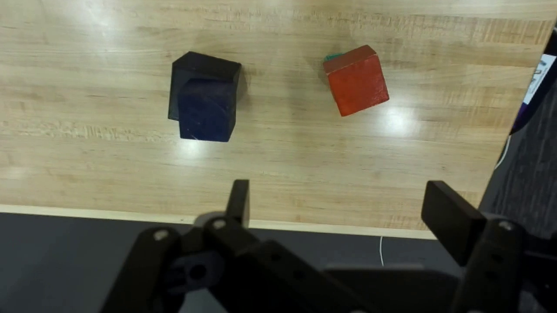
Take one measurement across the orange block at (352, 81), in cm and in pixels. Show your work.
True size ≈ 5.1 cm
Edges: (330, 90), (381, 70)
Size in the image = √((381 - 330)² + (90 - 70)²) = 55 px
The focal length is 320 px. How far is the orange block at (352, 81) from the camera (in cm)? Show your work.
Distance from the camera = focal length × true size / size in the image = 320 × 5.1 / 55 = 29.7 cm
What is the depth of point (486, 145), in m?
0.444
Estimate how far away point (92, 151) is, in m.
0.466
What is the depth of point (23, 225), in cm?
56.5
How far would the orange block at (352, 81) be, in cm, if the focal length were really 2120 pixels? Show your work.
Distance from the camera = focal length × true size / size in the image = 2120 × 5.1 / 55 = 196.6 cm
